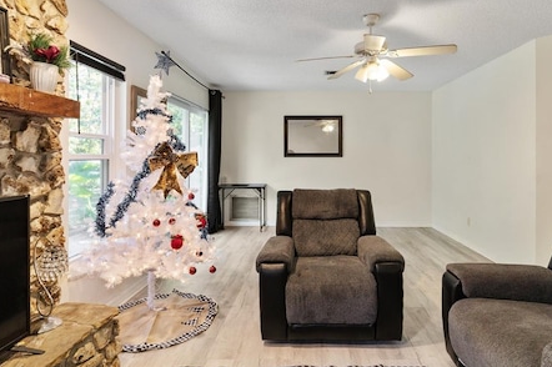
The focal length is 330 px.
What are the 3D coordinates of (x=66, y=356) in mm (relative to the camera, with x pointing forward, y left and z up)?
(1686, 952, -789)

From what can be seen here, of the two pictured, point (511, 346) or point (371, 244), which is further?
point (371, 244)

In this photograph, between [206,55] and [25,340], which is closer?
[25,340]

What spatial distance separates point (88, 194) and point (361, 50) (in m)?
2.51

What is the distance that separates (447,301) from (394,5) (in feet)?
7.08

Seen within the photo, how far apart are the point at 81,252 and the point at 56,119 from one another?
3.38ft

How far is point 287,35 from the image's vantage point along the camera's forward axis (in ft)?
10.3

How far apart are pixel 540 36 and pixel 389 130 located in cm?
298

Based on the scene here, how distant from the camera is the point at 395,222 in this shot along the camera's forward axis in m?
5.93

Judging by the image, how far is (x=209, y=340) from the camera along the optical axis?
2.44m

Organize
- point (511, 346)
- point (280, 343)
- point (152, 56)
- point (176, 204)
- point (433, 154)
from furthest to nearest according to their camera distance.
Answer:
point (433, 154), point (152, 56), point (176, 204), point (280, 343), point (511, 346)

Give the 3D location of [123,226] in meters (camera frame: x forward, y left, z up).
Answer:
(2.63, 1.13, -0.31)

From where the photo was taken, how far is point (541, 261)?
3.10 m

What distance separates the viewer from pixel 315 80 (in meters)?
5.02

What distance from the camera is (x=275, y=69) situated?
4.41m

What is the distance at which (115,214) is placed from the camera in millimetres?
2636

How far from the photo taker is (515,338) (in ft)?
4.64

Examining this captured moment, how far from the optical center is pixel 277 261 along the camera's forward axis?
7.47 ft

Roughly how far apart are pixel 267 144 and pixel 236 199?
1.15 metres

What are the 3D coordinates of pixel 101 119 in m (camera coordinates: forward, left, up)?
(2.96, 1.47, 0.56)

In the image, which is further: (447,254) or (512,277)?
(447,254)

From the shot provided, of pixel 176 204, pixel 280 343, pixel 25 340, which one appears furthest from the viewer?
pixel 176 204

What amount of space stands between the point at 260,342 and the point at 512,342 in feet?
5.07
